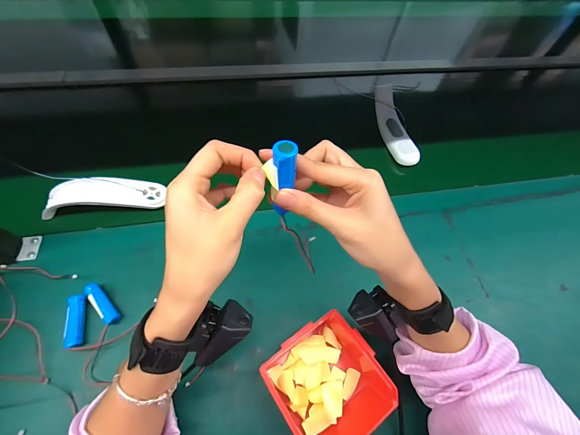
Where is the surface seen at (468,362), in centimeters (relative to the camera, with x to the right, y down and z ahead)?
(18.9, 15.4, 28.4)

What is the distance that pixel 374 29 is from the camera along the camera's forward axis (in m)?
1.484

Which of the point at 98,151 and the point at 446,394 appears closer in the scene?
the point at 446,394

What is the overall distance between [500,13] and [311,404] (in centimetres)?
174.3

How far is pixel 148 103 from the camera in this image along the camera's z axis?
3.847 ft

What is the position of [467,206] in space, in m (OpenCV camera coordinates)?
(0.348, -0.022, 0.527)

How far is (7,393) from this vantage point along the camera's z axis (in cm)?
33.6

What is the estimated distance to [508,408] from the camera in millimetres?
256

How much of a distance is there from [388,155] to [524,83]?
4.785 ft

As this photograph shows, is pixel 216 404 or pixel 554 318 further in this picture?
pixel 554 318

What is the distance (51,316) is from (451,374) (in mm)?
532

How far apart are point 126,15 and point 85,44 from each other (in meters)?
0.242

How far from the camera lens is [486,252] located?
480mm

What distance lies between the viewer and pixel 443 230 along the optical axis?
19.76 inches

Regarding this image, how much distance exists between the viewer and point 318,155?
0.234 metres

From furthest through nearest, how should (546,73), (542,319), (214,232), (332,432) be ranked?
(546,73)
(542,319)
(332,432)
(214,232)

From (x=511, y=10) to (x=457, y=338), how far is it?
60.11 inches

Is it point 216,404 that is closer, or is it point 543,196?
point 216,404

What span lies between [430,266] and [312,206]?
0.363 m

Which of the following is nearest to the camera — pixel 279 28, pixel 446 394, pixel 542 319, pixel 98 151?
pixel 446 394

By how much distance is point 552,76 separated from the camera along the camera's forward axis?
4.274ft

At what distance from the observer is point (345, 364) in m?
0.384

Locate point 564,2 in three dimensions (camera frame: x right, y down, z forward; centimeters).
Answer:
(116.6, -91.4, 113.7)
